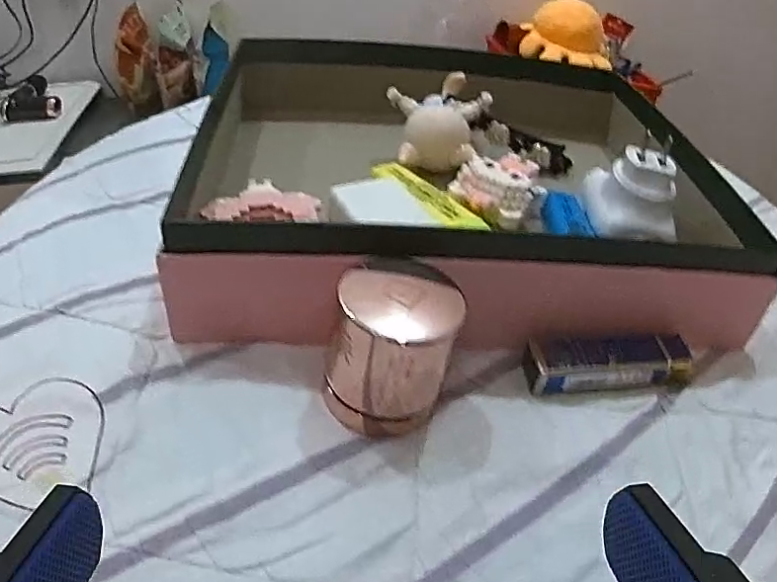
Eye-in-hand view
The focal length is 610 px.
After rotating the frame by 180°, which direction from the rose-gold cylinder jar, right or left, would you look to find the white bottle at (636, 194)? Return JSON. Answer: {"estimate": "left"}
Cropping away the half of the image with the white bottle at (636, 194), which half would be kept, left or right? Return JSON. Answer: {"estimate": "left"}
